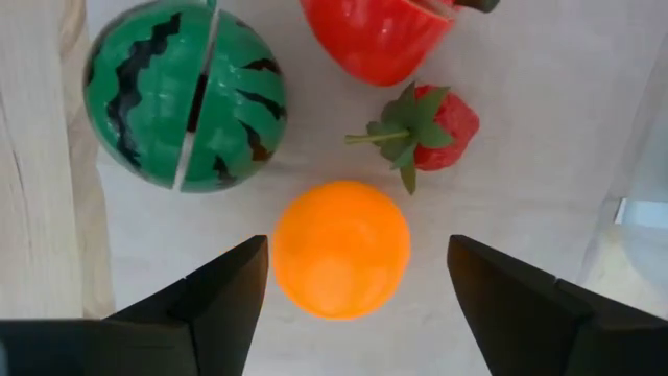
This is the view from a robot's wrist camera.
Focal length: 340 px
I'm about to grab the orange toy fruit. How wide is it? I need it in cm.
5.0
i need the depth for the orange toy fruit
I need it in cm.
11.8
